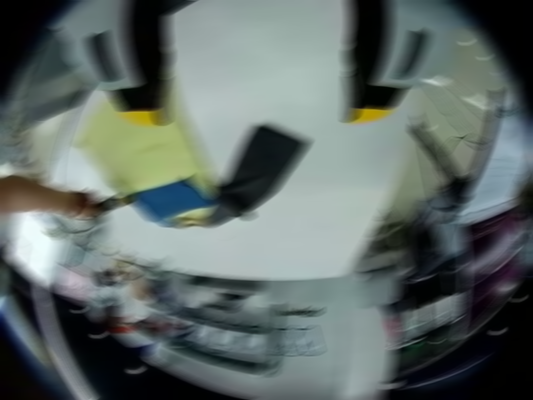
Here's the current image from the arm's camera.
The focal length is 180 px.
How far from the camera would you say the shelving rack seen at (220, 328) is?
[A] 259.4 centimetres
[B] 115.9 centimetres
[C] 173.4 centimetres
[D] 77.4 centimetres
C
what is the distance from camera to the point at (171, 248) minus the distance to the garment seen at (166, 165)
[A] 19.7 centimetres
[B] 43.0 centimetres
B
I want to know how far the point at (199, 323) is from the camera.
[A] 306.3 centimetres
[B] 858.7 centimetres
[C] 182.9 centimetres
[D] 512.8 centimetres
C
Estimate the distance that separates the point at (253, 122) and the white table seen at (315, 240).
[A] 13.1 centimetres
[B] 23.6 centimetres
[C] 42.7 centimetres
C
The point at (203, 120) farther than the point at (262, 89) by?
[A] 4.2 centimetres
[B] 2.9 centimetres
A
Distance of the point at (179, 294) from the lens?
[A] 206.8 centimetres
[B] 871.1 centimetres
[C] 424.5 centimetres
A
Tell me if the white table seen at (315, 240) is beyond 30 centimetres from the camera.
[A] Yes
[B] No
A
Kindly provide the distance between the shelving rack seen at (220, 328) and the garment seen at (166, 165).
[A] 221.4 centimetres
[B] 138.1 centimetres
A
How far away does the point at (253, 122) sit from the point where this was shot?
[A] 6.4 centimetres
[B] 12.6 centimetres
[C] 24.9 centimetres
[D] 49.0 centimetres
C
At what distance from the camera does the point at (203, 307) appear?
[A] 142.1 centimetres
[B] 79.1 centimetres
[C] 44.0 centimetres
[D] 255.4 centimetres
D
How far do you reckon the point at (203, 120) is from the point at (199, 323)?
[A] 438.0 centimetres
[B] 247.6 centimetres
B
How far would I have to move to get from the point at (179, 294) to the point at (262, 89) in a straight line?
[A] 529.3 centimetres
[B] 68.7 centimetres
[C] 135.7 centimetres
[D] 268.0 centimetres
D
